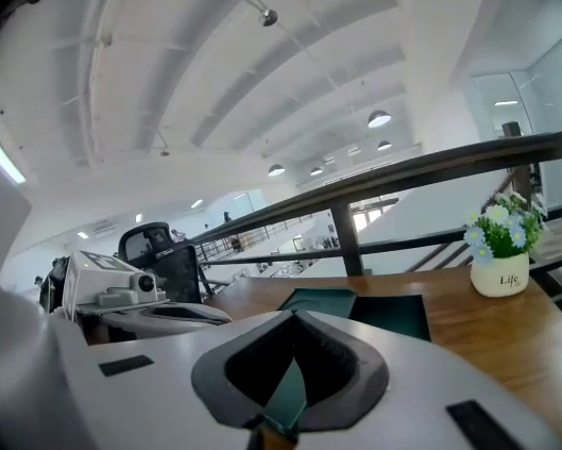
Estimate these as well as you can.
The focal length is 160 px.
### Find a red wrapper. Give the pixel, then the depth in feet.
Red wrapper not found.

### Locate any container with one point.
<320, 302>

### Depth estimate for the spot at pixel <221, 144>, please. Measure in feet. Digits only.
14.2

